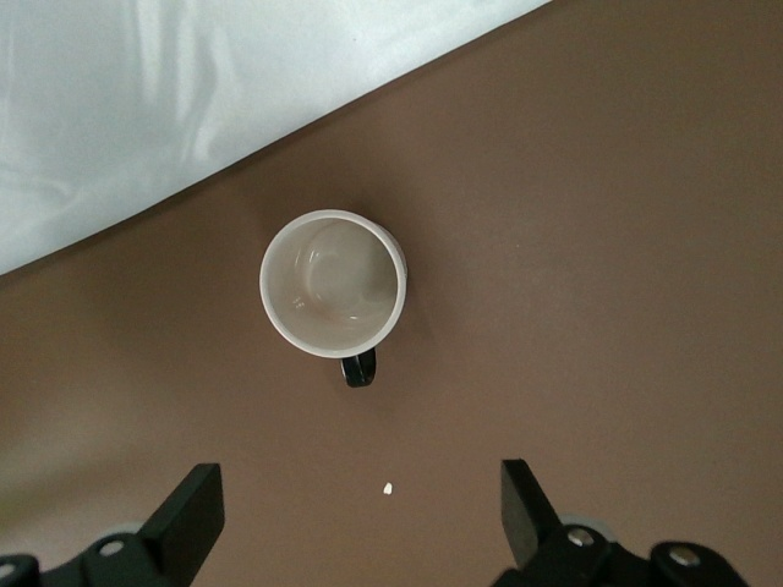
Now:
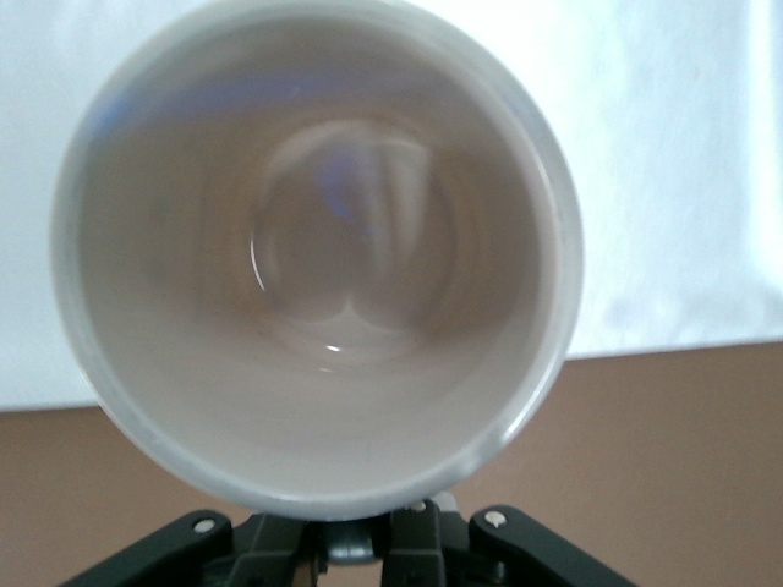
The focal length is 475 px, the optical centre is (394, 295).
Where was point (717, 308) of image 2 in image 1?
out of view
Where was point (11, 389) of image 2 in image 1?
[118, 216]
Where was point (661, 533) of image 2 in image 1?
[572, 160]
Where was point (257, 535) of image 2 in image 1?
on the gripper
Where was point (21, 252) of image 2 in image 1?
[94, 128]
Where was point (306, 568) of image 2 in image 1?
on the gripper
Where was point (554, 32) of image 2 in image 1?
out of view
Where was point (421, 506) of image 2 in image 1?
on the gripper
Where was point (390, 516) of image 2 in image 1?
on the gripper
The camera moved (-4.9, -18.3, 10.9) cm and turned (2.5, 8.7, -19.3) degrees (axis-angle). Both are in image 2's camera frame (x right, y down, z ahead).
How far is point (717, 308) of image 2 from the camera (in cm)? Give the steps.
In image 1: out of view, so can't triangulate
Depth by eye ≈ 25.8 cm
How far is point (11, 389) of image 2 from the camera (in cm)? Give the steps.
In image 1: (118, 216)
Lens distortion: small
With the camera's turn undone = (118, 216) rotated by (-2.5, -8.7, 19.3) degrees = (61, 123)
Disparity in y = 123 - 389 = -266 px
Pixels from centre = 123 - 295 = -172 px
Depth = (focal length * move down - pixels from centre * move ahead) / disparity = (475 * (-18.3) - (-172) * 10.9) / (-266) = (-8692.5 - (-1874.8)) / (-266) = -6817.7 / (-266) = 25.6 cm
